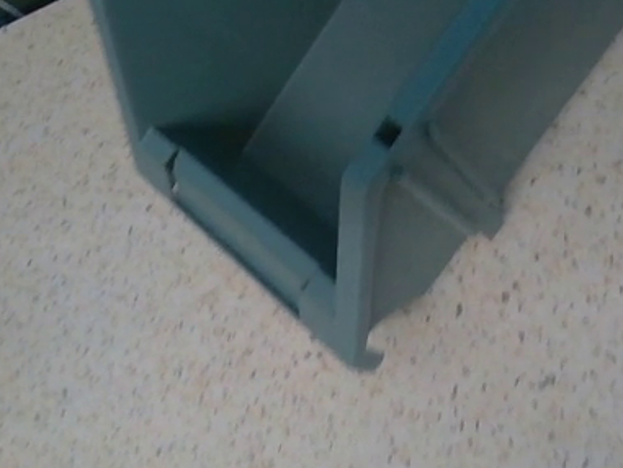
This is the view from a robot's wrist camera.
Is the grey bin at x=295, y=63 nearer than 10 centimetres to the camera or not? Return a boolean. false
Relative to the surface at x=465, y=112, how far back does the surface at x=318, y=198 sit? Measure in cm. Leave out the unit. 12.1
Tell me how far into the scene the surface at x=56, y=45 sits, measured from the camera. Measure in cm. Leave out the unit. 44.7
Give me the range from the camera to the surface at x=401, y=462. Measure in cm. Leave out the unit. 27.0
Would you say the surface at x=125, y=13 sits under 10 centimetres away from the camera? Return a boolean. false
am i right that the surface at x=7, y=354 is further from camera than the surface at x=530, y=351
Return a boolean. true
how far is the grey bin at x=295, y=63 from the surface at x=125, y=13 in real life
Measure in cm. Leave out the unit. 9.9
How far is it from the surface at x=7, y=354 over to the surface at x=530, y=351? Measure in cm. Leave out the unit. 32.3
